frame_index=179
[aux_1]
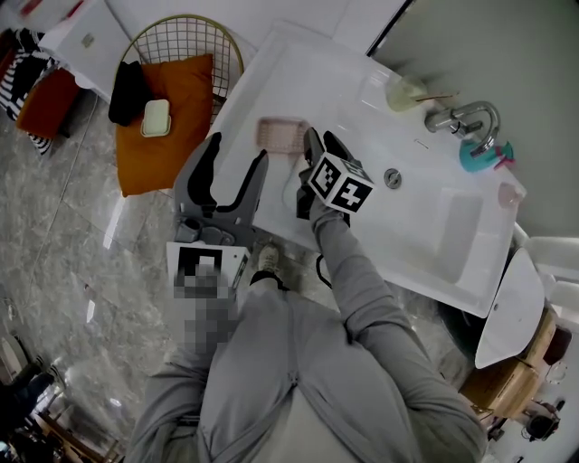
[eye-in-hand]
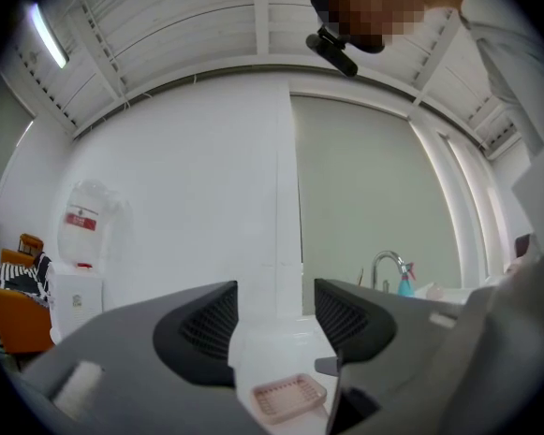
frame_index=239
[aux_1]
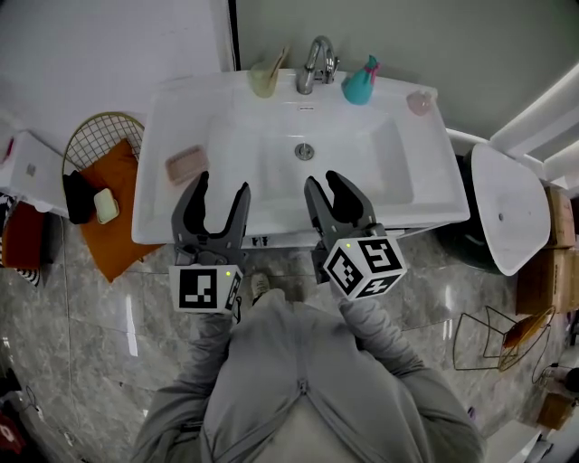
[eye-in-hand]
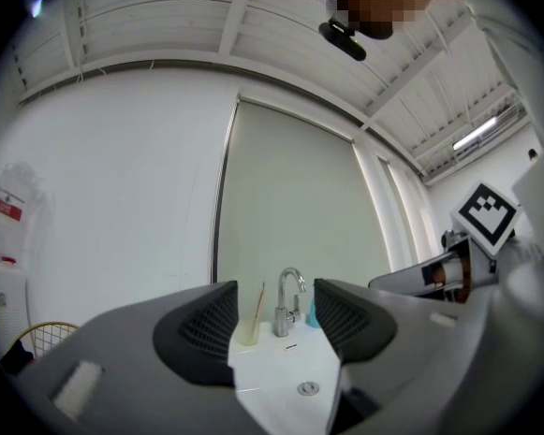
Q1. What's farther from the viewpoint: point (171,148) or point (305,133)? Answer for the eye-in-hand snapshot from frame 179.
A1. point (305,133)

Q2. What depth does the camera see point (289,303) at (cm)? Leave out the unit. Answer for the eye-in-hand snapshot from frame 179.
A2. 46.7

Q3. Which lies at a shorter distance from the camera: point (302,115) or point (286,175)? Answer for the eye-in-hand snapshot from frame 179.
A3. point (286,175)

